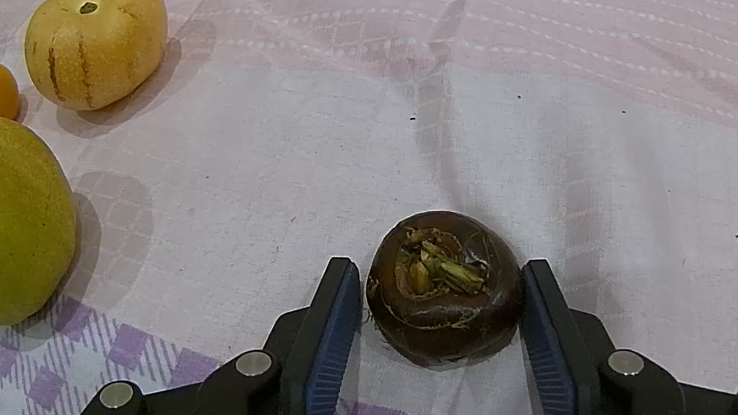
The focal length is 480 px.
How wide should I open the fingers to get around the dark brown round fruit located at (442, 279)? approx. 1.4 inches
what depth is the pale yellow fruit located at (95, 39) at approx. 5.5 inches
